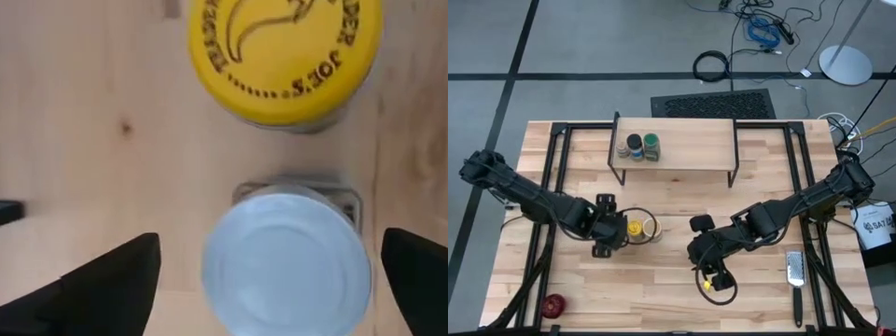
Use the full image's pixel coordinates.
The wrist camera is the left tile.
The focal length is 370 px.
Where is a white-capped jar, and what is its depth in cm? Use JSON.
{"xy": [288, 268], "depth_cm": 9.6}
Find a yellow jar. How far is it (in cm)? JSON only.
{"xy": [284, 48], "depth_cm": 8.7}
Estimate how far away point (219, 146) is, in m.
0.21
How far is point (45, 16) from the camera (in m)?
0.22
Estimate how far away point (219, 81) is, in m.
0.09
